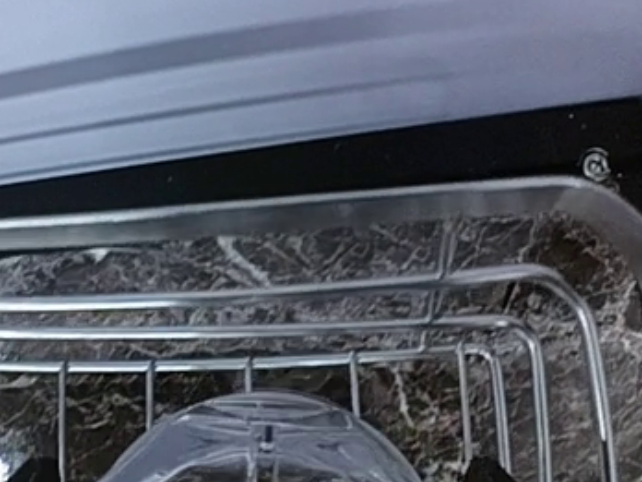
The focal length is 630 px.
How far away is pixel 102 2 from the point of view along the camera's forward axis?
5.68 inches

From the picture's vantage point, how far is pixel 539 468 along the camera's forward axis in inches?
7.35

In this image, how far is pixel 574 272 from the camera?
0.202m

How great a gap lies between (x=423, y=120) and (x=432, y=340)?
0.080 meters

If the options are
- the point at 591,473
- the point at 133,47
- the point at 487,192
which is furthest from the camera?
the point at 487,192

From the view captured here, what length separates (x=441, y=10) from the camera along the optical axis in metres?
0.166

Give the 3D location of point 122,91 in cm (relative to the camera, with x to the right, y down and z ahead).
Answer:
(-6.1, -4.6, 18.4)

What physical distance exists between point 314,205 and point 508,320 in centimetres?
7.6

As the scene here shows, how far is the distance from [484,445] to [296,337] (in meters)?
0.070

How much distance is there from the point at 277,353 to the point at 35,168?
4.54 inches

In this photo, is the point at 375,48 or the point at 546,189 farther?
the point at 546,189

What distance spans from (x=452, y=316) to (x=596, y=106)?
0.106 meters

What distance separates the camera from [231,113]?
8.11 inches

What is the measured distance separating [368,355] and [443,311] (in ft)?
0.092

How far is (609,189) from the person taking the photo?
221 millimetres

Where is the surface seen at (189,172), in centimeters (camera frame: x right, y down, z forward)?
(-4.8, -2.5, 22.8)

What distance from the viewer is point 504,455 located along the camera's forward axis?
189mm

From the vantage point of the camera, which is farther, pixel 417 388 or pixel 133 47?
pixel 417 388

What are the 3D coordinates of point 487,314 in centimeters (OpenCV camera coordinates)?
(5.4, 2.4, 20.1)

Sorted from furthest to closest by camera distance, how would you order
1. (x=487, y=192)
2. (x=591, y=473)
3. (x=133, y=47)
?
(x=487, y=192) > (x=591, y=473) > (x=133, y=47)

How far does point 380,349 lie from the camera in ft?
0.659

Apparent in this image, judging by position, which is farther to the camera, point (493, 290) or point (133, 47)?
point (493, 290)

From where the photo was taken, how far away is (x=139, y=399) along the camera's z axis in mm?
202
